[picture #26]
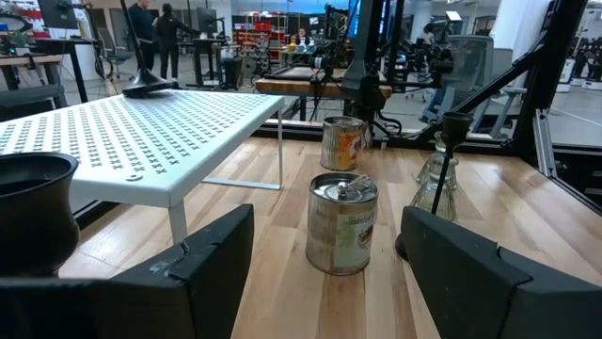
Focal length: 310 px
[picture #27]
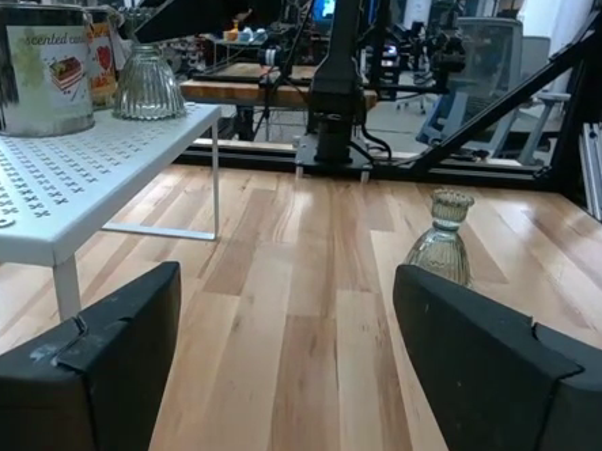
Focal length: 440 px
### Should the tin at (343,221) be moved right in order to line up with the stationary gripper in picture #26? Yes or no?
No.

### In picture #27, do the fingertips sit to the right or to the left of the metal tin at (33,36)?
Right.

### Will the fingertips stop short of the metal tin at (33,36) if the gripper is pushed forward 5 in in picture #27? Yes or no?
Yes.

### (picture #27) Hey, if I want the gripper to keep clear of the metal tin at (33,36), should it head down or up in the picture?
Down.

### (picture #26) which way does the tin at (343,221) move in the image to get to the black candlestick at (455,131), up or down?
Up.

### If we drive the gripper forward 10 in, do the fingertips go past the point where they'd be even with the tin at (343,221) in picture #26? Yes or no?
Yes.

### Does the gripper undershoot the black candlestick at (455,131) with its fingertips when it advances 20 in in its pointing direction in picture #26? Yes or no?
No.

